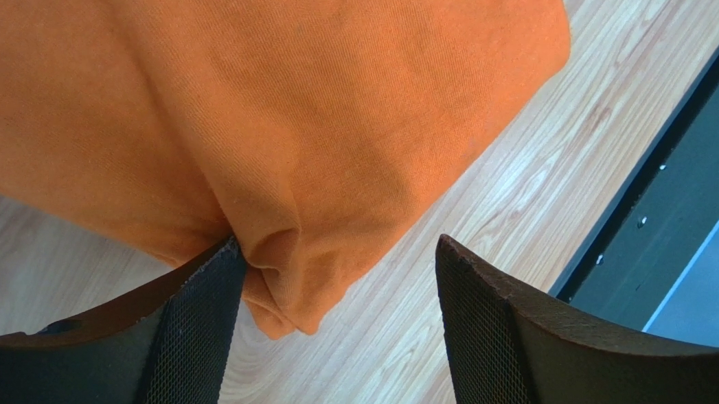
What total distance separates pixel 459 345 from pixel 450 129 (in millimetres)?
70

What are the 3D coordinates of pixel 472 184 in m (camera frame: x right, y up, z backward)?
(0.052, 0.008, -0.208)

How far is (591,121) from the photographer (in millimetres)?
238

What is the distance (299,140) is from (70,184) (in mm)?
64

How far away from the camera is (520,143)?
0.704ft

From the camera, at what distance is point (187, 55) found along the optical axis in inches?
4.45

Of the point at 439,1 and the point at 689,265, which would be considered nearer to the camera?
the point at 439,1

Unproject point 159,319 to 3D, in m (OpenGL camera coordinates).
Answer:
(-0.037, -0.022, -0.081)

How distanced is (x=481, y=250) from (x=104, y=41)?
18.7 cm

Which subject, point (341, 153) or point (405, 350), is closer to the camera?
point (341, 153)

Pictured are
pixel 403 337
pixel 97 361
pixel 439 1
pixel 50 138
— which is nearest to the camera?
pixel 97 361

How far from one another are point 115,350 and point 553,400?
0.066 meters

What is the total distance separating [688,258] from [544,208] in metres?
0.199

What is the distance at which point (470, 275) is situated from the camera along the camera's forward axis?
11.2 cm

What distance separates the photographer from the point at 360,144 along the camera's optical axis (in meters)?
0.137

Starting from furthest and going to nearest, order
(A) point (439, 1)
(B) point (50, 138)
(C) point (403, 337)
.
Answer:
(C) point (403, 337), (A) point (439, 1), (B) point (50, 138)

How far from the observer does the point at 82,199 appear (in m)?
0.121

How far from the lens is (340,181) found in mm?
140

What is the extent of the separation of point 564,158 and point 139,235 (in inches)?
8.09

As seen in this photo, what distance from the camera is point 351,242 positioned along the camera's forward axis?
0.148 m

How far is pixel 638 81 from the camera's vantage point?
24.6 centimetres

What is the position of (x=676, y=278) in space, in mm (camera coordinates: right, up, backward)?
(249, -60, -361)

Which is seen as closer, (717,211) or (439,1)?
(439,1)
